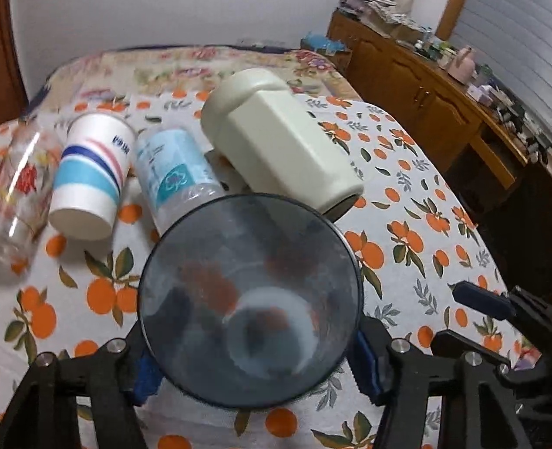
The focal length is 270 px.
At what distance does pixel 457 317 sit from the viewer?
215 mm

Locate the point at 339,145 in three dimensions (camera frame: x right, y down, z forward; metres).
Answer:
(0.081, -0.099, 0.323)

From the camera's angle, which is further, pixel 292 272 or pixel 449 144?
pixel 449 144

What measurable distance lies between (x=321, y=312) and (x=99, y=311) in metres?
0.15

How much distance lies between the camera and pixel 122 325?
148 mm

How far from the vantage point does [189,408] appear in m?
0.13

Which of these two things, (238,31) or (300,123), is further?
(238,31)

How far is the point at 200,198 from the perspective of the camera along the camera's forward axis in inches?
6.40

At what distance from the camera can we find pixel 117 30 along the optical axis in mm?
1293

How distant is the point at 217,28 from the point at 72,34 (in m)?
1.14

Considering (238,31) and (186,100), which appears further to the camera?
(238,31)

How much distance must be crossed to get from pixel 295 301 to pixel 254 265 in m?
0.02

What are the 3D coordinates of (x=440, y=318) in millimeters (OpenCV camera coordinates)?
(160, 89, 211)

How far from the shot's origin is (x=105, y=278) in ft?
0.53

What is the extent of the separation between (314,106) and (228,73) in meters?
0.76

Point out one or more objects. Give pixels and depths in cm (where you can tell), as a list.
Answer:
- blue label (172,177): 16.2 cm
- translucent blue plastic cup (249,299): 8.9 cm
- cream mug (280,147): 18.2 cm
- clear glass (15,195)
- striped paper cup (93,177): 14.9 cm
- wooden cabinet (437,102): 114.8 cm

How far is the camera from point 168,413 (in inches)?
4.87

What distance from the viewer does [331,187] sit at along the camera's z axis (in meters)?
0.17
